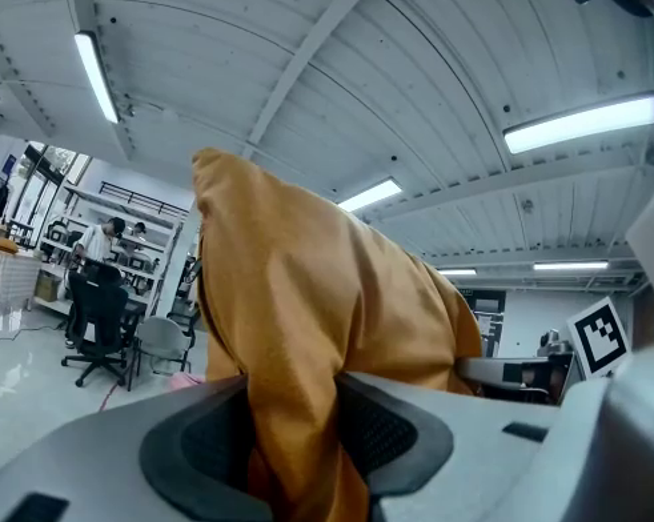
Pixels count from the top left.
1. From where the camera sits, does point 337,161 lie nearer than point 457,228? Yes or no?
yes
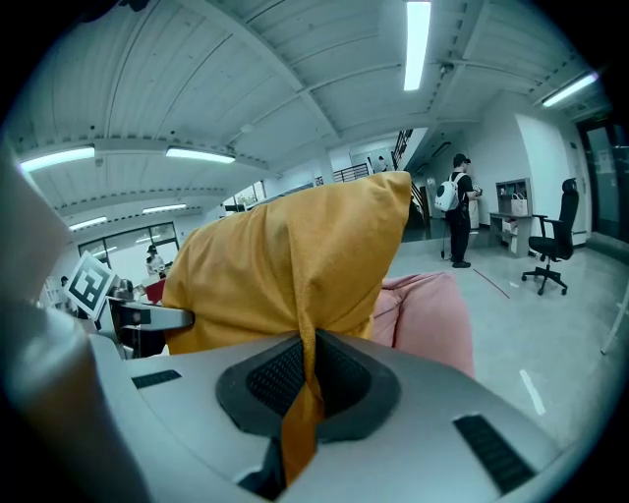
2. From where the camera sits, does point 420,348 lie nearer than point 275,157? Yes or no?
yes
